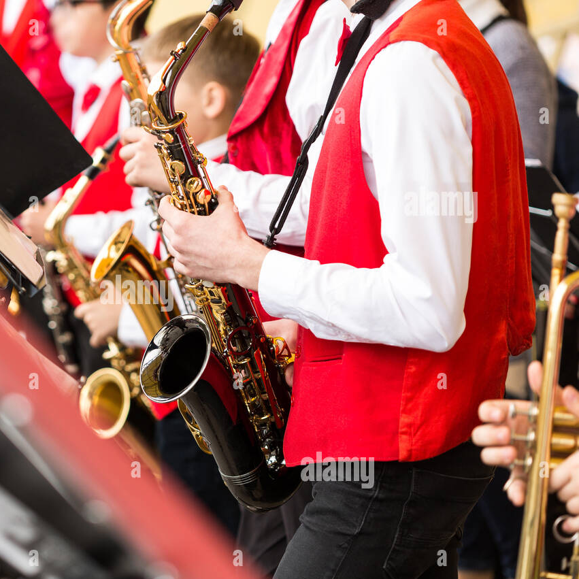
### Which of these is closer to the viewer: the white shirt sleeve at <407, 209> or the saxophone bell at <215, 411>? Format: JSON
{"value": "white shirt sleeve"}

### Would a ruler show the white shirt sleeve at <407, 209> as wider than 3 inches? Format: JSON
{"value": true}

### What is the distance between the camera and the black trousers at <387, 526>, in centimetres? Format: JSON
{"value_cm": 144.6}

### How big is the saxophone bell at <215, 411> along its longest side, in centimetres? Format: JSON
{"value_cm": 28.1}

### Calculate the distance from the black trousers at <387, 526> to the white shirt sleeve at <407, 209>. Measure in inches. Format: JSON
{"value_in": 14.3}

